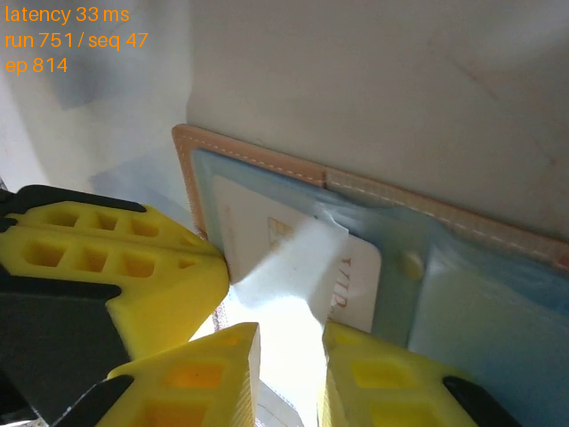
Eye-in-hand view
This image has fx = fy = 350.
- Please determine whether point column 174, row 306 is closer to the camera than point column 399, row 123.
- no
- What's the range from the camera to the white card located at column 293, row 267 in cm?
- Depth: 9.3 cm.
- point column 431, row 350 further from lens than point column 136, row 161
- no
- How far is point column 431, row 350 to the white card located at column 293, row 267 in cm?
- They're about 3.8 cm apart.
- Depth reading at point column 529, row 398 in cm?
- Point column 529, row 398 sits about 6.7 cm away.
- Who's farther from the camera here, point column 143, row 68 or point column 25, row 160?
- Point column 25, row 160 is deeper.
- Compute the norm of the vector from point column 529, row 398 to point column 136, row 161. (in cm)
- It's about 15.0 cm.
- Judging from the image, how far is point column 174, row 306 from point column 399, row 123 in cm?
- Just about 7.9 cm.
